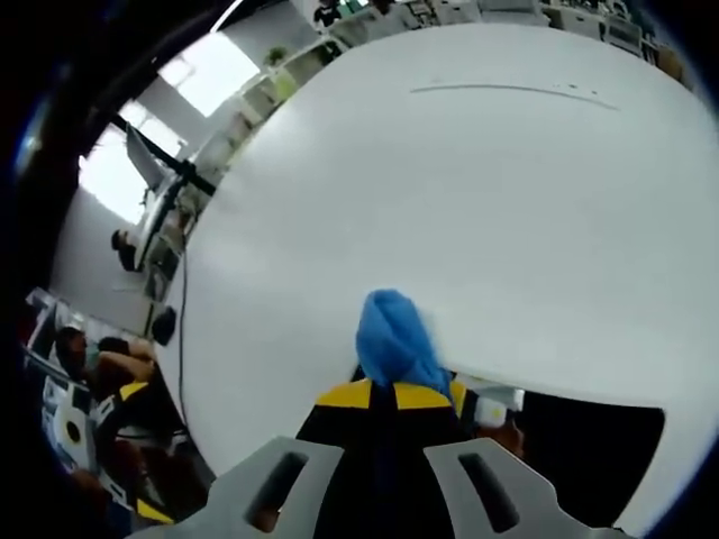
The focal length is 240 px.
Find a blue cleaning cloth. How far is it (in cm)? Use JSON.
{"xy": [396, 350], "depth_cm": 10.9}
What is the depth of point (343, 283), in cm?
18.4
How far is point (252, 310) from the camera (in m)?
0.224
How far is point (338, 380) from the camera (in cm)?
15.4
